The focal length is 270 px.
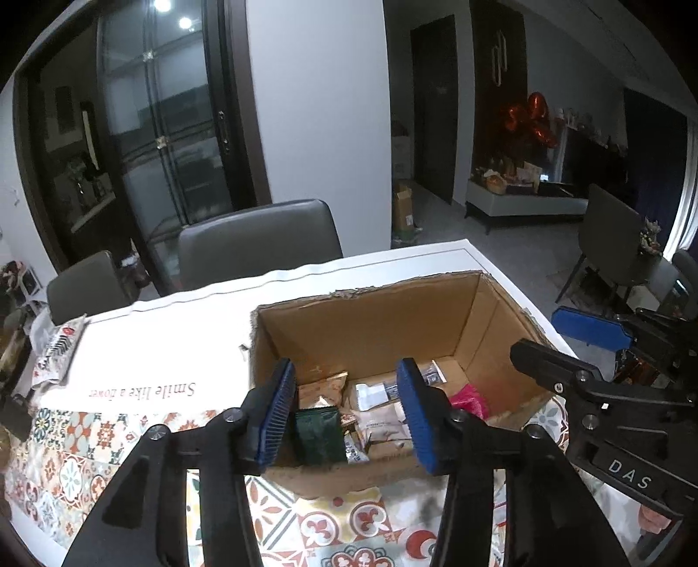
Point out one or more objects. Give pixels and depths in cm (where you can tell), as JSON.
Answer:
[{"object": "table", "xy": [175, 345], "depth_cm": 40.2}, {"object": "pink packet", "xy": [471, 399], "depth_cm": 25.8}, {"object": "white wrapped bar", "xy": [380, 421], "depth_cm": 28.0}, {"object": "open cardboard box", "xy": [384, 323], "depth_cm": 27.1}, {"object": "snack bag", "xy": [57, 349]}, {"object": "dark green packet", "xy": [316, 432], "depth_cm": 24.3}]

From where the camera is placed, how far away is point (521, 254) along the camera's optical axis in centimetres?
182.7

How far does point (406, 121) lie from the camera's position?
2.854 meters

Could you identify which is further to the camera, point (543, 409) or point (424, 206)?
point (424, 206)

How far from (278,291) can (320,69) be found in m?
1.008

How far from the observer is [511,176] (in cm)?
191.7

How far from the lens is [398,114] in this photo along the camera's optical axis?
9.291 feet

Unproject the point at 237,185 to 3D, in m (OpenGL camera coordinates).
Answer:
(-0.527, 0.543, -1.157)

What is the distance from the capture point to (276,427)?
0.083 meters

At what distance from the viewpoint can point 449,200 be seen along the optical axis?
2.586 metres

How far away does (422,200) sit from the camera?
268.4 centimetres

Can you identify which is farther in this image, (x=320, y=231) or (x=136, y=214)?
(x=136, y=214)

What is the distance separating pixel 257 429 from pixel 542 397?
18.2cm

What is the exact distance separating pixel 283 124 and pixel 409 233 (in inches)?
36.08

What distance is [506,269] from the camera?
168.7cm

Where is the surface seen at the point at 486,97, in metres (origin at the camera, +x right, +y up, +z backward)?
(1.203, 1.700, -1.584)

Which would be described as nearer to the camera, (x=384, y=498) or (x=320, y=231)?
(x=384, y=498)

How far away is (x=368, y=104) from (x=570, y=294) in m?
1.766
